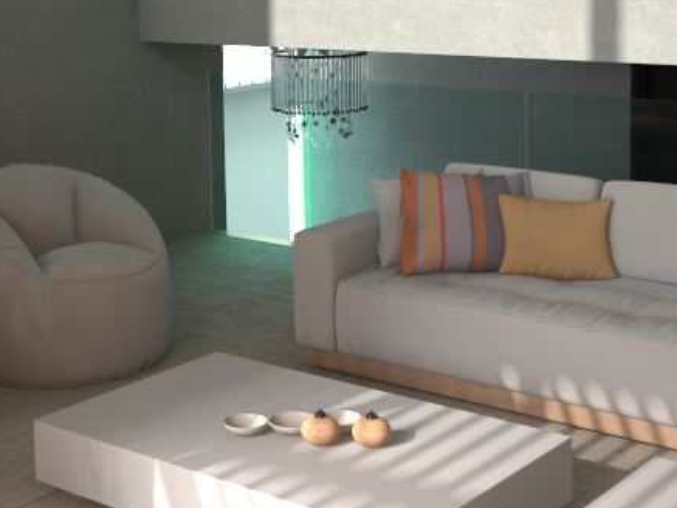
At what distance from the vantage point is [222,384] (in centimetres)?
481

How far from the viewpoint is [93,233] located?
19.6 feet

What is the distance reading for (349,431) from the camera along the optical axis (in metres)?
4.35

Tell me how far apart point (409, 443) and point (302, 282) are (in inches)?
59.6

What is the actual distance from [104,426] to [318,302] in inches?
57.0

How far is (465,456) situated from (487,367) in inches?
41.8

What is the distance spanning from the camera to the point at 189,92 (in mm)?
8037

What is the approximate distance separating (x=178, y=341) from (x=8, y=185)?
1.03m

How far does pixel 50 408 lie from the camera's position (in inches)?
209

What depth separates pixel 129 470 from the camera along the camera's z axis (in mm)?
4236

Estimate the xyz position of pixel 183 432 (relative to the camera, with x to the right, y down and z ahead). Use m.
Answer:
(-0.49, 0.55, 4.37)

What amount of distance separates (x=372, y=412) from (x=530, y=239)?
5.23ft

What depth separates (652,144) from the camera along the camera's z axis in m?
6.51

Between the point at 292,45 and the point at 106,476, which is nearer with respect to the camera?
the point at 106,476

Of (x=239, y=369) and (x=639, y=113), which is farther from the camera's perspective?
(x=639, y=113)

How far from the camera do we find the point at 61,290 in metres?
5.44

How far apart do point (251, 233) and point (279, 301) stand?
1.36 meters

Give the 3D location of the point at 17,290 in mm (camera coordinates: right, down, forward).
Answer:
(-1275, 148, 5436)

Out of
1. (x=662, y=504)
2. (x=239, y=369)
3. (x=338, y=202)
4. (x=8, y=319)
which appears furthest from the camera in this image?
(x=338, y=202)

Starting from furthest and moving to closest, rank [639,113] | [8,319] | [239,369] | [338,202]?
1. [338,202]
2. [639,113]
3. [8,319]
4. [239,369]

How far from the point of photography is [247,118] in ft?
26.0

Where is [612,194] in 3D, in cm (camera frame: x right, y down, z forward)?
(110, -25, 566)

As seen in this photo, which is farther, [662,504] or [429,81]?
[429,81]
